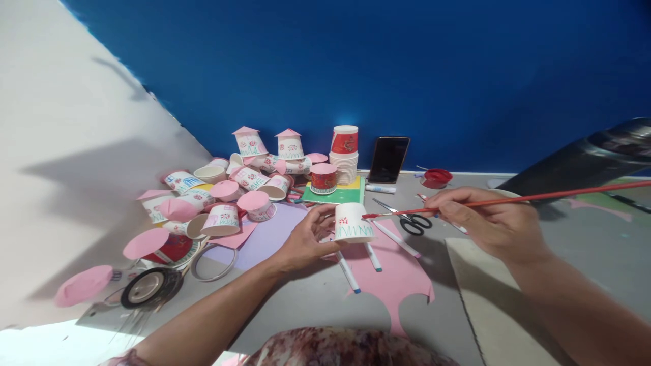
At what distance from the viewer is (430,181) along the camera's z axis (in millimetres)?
428

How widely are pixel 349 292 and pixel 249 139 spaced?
1.457 feet

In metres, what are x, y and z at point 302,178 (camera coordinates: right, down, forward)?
(-0.051, -0.025, 0.486)

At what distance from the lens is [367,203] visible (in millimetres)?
414

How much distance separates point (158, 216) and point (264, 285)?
0.952 feet

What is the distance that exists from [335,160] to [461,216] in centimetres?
29.0

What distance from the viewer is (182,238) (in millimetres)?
312

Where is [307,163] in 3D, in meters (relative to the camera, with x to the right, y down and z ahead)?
(-0.032, -0.072, 0.416)

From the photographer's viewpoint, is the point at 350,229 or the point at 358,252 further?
the point at 358,252

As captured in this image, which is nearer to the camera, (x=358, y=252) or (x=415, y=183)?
(x=358, y=252)

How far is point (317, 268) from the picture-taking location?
29.9 centimetres

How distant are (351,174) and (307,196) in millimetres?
141

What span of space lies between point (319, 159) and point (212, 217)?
30.0cm

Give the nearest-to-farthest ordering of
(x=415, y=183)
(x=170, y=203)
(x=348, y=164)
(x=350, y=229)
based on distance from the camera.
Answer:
(x=350, y=229) < (x=170, y=203) < (x=348, y=164) < (x=415, y=183)

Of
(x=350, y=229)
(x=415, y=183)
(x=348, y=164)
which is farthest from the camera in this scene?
(x=415, y=183)

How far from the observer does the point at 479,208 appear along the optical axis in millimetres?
178

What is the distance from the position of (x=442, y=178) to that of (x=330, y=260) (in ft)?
1.28

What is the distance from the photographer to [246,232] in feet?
1.19

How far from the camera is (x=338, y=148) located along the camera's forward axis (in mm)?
372

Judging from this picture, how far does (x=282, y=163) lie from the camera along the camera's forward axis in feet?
1.29

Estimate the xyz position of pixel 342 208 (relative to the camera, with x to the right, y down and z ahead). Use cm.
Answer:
(4.0, 5.4, 28.0)

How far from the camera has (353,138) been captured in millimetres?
355
